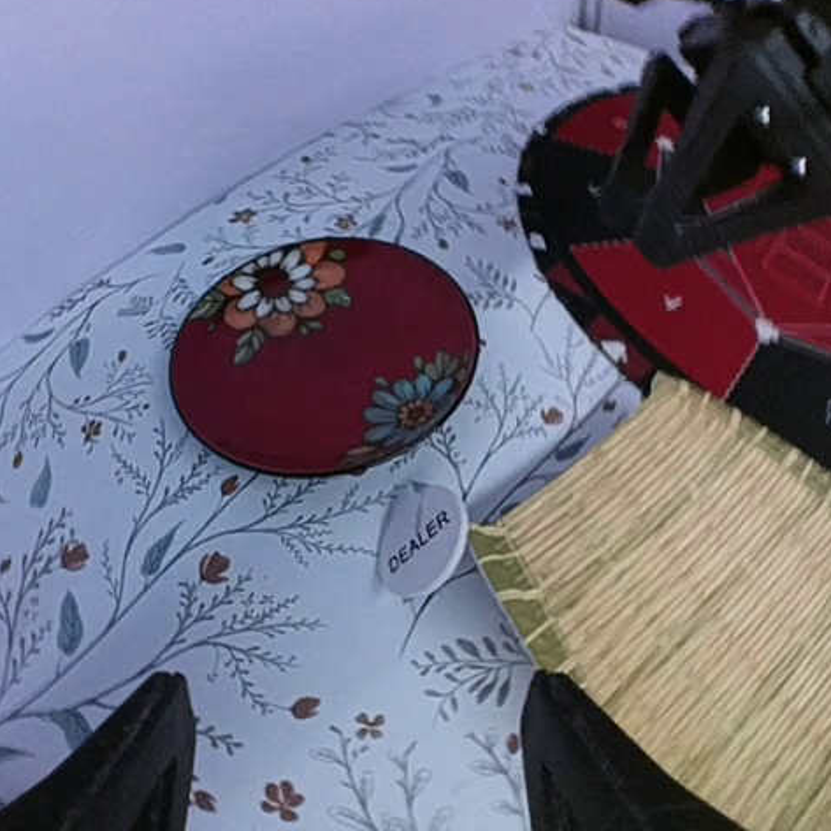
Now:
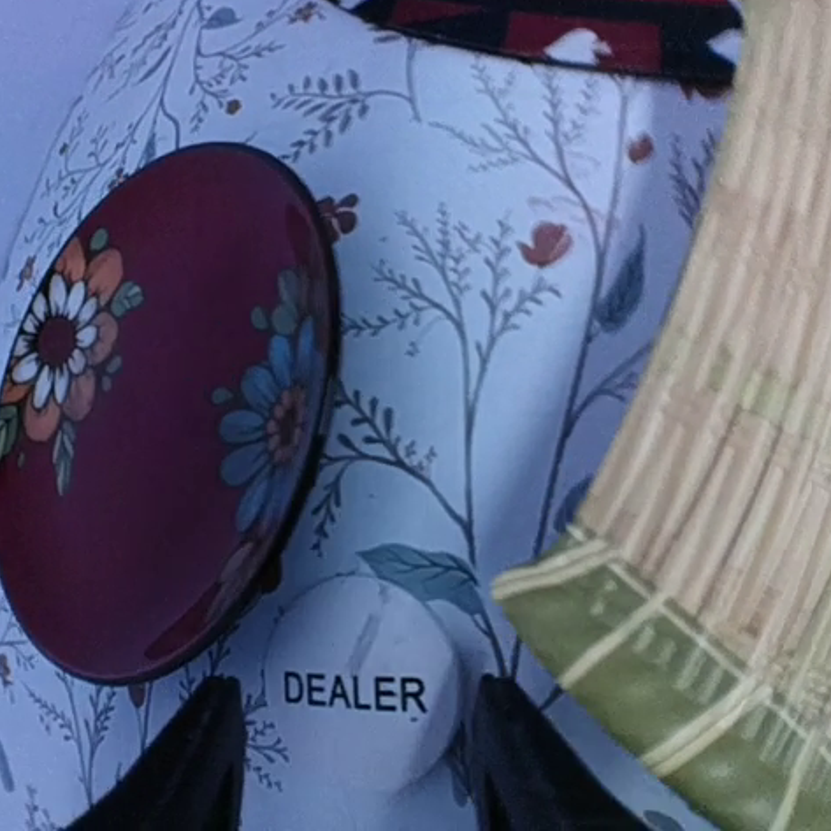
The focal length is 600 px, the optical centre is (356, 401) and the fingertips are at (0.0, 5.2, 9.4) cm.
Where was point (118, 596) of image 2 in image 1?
[266, 433]
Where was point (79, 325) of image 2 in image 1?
[295, 287]
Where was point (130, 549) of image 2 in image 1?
[283, 416]
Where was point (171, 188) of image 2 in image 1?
[398, 265]
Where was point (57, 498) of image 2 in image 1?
[231, 362]
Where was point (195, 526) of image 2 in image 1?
[336, 426]
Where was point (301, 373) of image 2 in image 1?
[433, 398]
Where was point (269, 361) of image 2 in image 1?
[415, 383]
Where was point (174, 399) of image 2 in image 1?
[350, 366]
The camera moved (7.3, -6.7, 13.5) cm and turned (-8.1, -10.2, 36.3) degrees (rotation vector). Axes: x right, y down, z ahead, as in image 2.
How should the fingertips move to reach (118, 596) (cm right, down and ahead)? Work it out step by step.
Match in image 1: (266, 433)
Lens distortion: too large to triangulate
Depth by eye ~ 14.6 cm
Right of the camera ~ -6.4 cm
Down from the camera ~ 5.2 cm
From the fingertips = (right, down, depth) - fingertips = (-6.4, 5.2, 14.6) - (0.0, 5.2, 9.4) = (-6.4, 0.0, 5.2) cm
Would the fingertips close on that exact spot? no
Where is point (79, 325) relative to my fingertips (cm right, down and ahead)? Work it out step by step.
Match in image 1: (295, 287)
Lens distortion: too large to triangulate
Depth by eye ~ 19.9 cm
Right of the camera ~ -10.0 cm
Down from the camera ~ -2.7 cm
From the fingertips = (right, down, depth) - fingertips = (-10.0, -2.7, 19.9) - (0.0, 5.2, 9.4) = (-10.0, -7.9, 10.5) cm
Would the fingertips close on that exact spot? no
